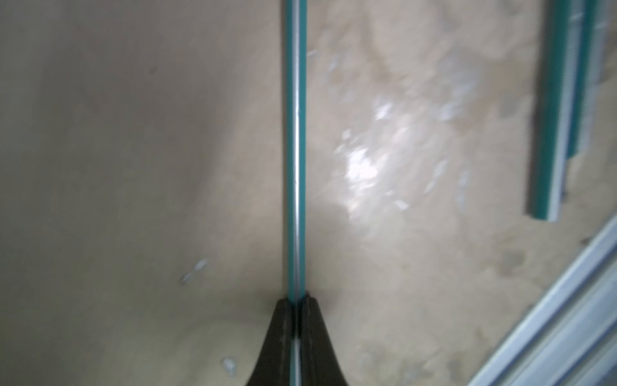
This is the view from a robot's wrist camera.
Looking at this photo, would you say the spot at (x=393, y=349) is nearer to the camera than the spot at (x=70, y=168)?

no

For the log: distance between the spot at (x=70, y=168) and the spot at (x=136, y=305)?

Somewhere around 5.5 cm.

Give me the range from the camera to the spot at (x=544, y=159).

It's roughly 8.2 cm from the lens.

